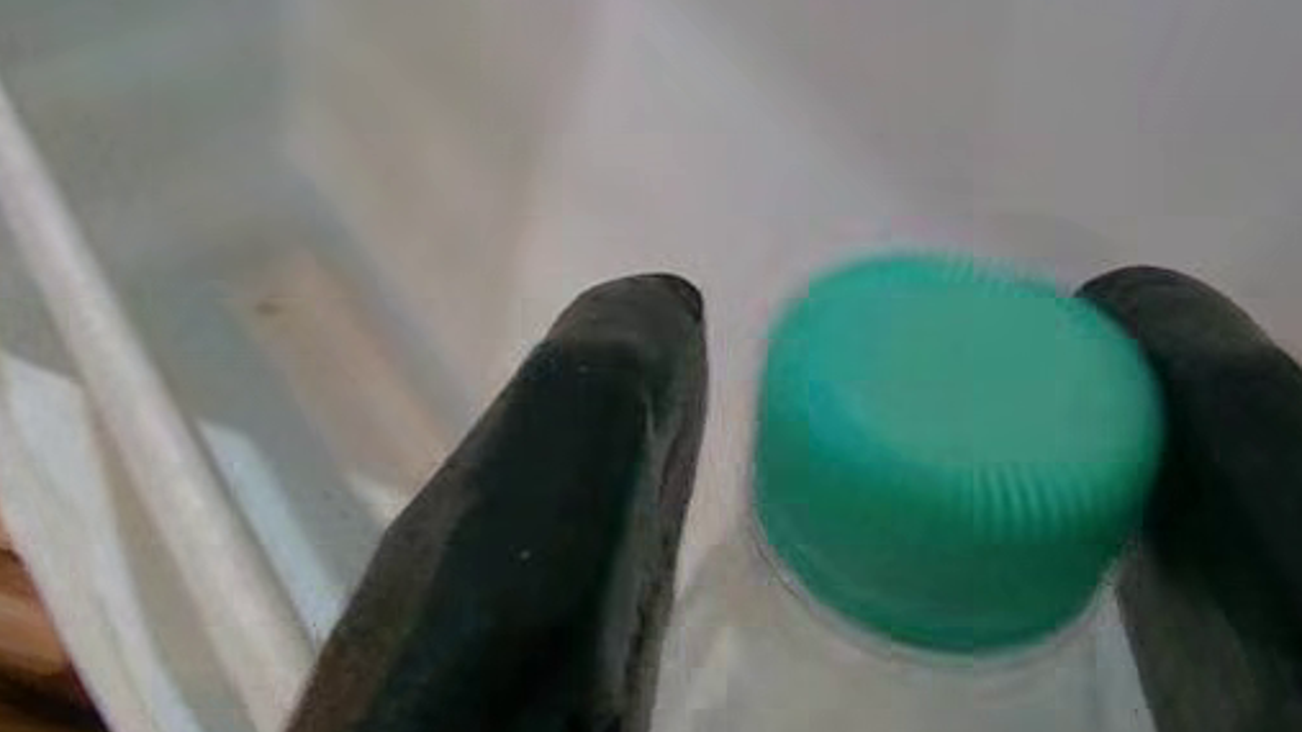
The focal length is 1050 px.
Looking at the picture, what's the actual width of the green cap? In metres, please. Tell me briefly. In reality, the green cap is 0.030 metres wide.
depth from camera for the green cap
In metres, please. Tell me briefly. The z-distance from the camera to the green cap is 0.073 metres.
